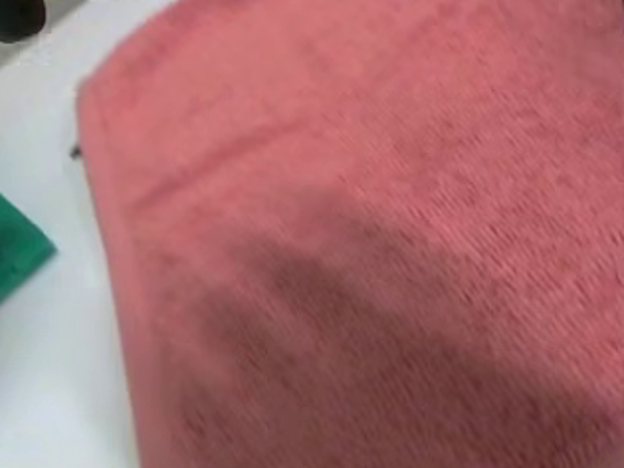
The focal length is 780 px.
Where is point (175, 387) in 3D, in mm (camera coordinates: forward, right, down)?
(235, -41, 46)

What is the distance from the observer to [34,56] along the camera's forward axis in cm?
62.1

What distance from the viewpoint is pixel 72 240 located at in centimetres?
34.2

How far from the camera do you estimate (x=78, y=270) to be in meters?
0.320

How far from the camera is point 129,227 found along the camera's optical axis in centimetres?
30.9

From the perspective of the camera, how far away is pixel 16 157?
45.6 centimetres

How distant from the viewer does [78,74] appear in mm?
519

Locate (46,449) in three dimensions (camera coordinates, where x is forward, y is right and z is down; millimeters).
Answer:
(251, -85, 69)

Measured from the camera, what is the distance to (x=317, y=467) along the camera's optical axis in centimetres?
19.4

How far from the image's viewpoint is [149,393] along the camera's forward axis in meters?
0.239

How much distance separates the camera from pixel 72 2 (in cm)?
67.4
